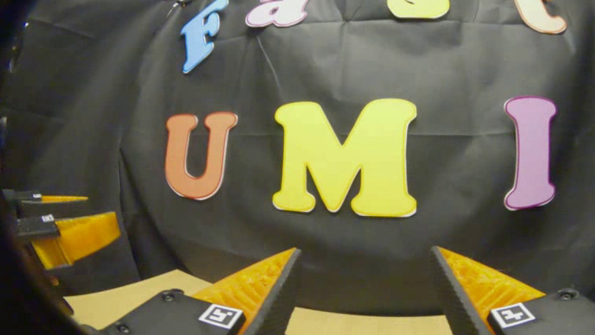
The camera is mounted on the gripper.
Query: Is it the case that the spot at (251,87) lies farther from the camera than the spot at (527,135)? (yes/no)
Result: yes
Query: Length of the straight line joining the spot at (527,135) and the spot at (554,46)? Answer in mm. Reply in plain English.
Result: From the spot at (527,135) to the spot at (554,46) it is 346 mm.
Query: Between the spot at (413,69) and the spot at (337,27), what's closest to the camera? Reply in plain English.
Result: When the spot at (413,69) and the spot at (337,27) are compared by distance to the camera, the closer is the spot at (413,69).
